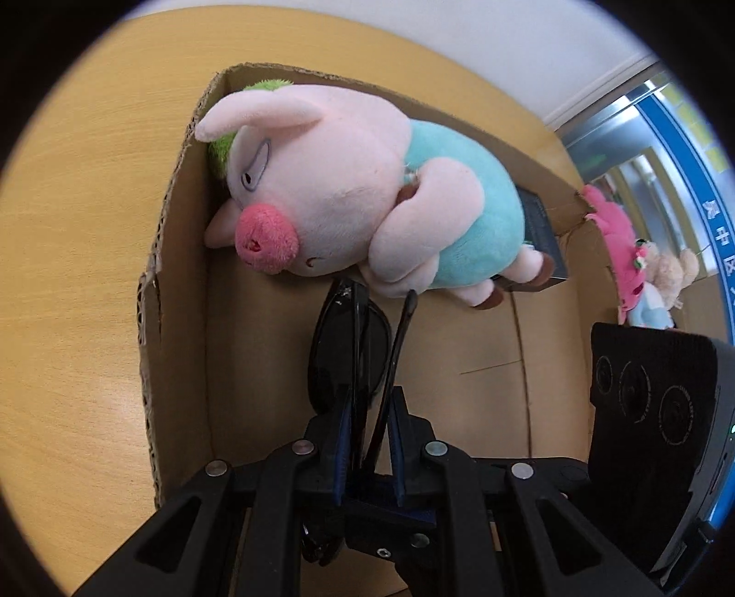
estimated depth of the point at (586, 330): 0.307m
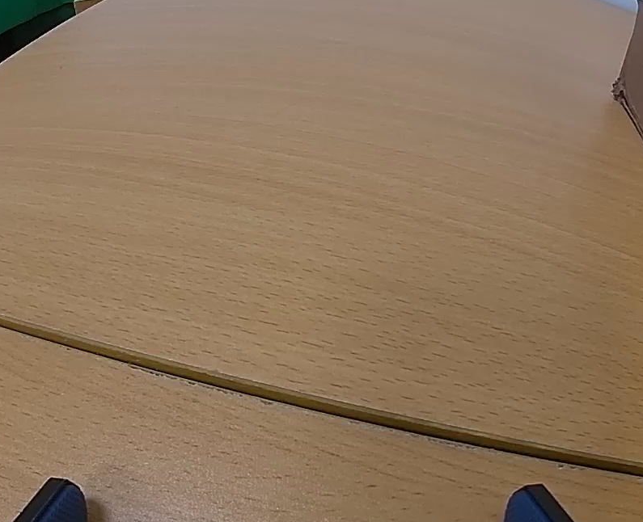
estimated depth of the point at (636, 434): 0.116m
